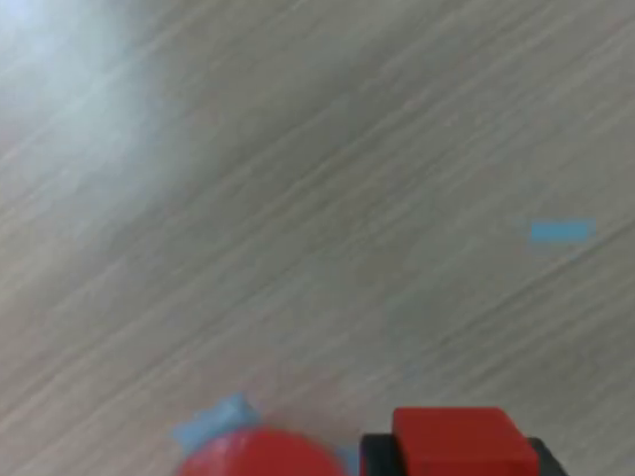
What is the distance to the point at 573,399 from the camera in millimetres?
288

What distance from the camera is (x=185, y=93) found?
0.266 metres

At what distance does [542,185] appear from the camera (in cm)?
27.3

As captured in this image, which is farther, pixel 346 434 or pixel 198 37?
pixel 346 434

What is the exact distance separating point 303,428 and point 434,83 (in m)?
0.148

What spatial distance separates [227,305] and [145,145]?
0.233ft

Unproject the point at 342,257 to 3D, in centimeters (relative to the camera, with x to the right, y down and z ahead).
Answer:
(1.0, 0.8, 27.8)

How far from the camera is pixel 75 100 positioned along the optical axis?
0.876 feet

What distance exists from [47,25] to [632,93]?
0.719 feet

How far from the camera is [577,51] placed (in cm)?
26.4

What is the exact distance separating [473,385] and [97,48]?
19.8cm

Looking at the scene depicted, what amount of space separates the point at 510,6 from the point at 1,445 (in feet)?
0.873

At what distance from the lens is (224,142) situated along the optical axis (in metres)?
0.270

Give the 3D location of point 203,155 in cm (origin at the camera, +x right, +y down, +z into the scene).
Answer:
(-4.4, -3.2, 27.1)

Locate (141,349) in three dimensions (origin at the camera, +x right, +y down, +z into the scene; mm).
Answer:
(-71, 45, 285)

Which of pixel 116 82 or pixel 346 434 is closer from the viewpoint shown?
pixel 116 82

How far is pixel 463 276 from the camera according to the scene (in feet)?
0.916

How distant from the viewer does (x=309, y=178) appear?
0.893 ft

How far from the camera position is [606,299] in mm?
281

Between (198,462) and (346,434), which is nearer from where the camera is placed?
(198,462)

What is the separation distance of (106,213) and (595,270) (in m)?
0.193
